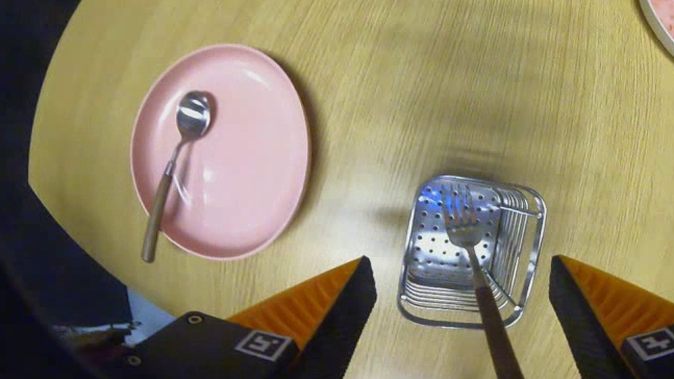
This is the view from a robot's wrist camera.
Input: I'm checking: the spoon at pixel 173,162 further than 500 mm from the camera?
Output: No
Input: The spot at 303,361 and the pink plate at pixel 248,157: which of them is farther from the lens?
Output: pink plate at pixel 248,157
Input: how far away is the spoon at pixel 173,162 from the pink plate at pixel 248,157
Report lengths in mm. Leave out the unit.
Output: 91
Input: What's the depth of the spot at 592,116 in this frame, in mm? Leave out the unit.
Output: 231
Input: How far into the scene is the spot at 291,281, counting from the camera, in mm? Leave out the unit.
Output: 295
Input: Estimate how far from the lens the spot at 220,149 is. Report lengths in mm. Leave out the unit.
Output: 307
